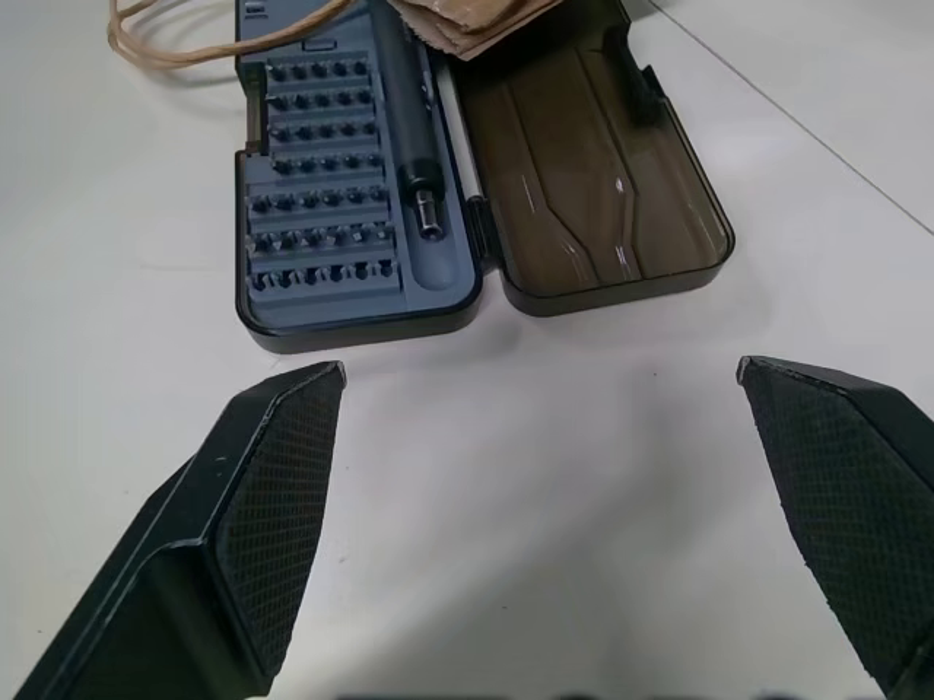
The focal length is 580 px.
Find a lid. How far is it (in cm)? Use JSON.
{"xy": [607, 215], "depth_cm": 21.5}
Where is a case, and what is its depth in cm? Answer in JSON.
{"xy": [578, 193], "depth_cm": 21.9}
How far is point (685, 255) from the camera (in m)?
0.207
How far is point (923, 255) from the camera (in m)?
0.230
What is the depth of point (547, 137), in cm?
23.3
